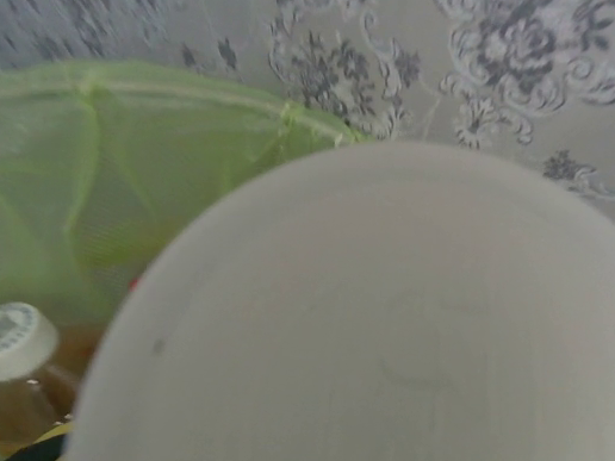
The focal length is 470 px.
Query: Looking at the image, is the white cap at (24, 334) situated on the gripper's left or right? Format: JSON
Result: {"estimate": "left"}
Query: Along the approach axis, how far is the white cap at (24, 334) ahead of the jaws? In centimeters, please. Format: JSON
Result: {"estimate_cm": 9.0}
